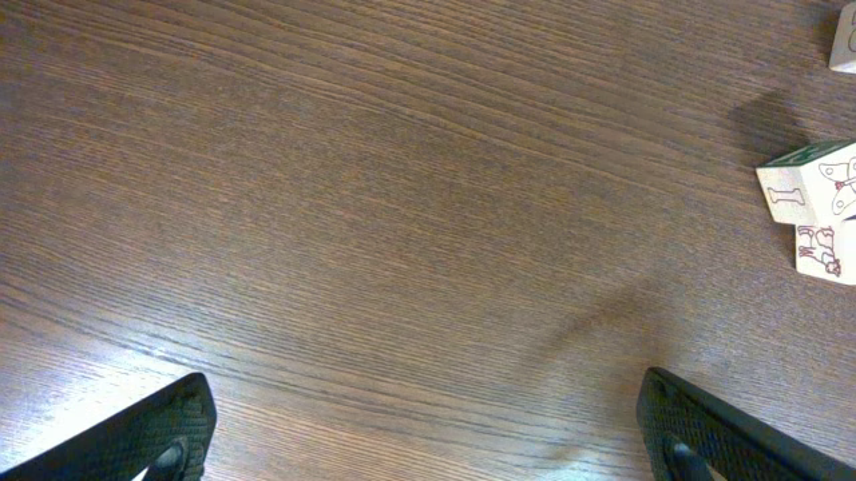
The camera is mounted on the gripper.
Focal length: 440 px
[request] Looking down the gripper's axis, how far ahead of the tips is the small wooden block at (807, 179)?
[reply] Approx. 117 mm.
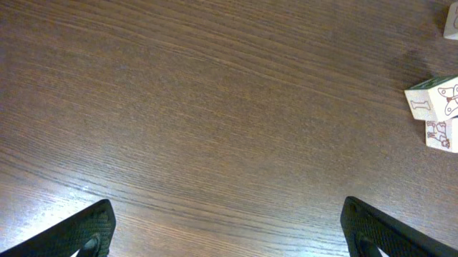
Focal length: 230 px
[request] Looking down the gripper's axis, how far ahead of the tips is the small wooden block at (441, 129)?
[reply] Approx. 114 mm.
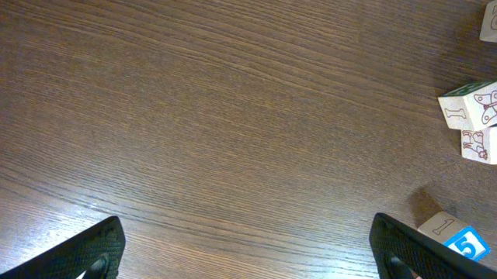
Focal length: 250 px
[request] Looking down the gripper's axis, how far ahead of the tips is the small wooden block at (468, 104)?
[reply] Approx. 117 mm.
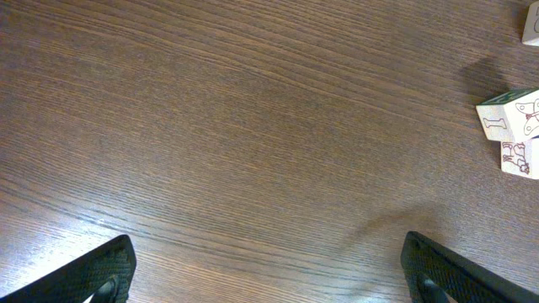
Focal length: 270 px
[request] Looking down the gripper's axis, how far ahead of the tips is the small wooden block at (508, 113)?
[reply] Approx. 117 mm.
